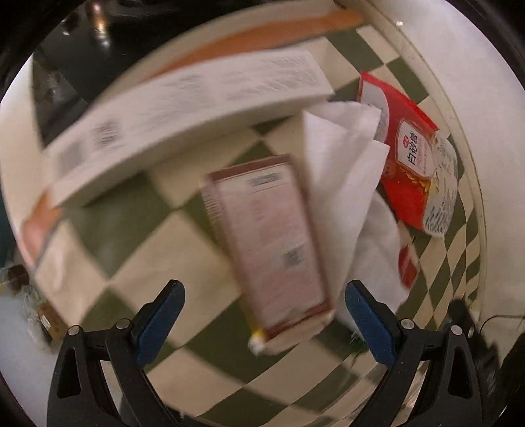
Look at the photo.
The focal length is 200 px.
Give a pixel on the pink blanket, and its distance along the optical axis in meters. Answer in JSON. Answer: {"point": null, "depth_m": null}
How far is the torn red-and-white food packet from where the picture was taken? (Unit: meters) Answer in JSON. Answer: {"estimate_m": 0.156}
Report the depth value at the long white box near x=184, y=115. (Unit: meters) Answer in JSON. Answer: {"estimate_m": 0.087}
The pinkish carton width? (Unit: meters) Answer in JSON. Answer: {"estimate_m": 0.054}
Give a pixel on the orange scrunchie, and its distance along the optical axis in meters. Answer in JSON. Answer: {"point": null, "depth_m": null}
